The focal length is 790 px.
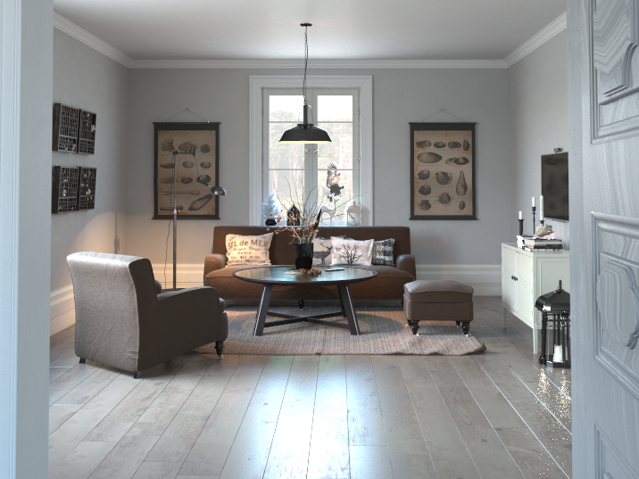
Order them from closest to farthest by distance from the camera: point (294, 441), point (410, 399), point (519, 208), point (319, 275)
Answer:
1. point (294, 441)
2. point (410, 399)
3. point (319, 275)
4. point (519, 208)

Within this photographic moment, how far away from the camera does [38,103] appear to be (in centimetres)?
211

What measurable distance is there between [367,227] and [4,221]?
6.77m

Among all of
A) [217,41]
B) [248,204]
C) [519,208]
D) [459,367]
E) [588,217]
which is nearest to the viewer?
[588,217]

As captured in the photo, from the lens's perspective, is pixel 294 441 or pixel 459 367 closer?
pixel 294 441

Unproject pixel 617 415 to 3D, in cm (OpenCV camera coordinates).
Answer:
(65, 38, 175)

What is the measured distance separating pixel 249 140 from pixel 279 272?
251 centimetres

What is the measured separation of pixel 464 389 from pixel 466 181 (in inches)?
175

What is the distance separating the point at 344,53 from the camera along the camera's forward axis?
8563 mm

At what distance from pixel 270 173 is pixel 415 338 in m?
3.46

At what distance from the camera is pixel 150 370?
5.56m

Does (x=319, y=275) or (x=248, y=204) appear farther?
(x=248, y=204)

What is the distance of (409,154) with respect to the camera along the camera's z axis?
9.15 metres

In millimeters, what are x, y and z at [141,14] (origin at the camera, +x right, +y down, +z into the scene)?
(-1509, -1907, 6634)

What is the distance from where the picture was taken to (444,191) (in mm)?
9135

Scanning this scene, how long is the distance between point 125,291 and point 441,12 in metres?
3.43

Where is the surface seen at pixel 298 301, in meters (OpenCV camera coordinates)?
(-0.21, 0.63, 8.09)

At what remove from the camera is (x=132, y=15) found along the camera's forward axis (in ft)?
21.9

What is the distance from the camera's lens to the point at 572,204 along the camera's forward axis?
7.11 feet

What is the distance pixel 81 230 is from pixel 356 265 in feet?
9.19

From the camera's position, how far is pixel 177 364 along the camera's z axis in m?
5.75

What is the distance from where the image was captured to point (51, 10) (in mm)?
2183
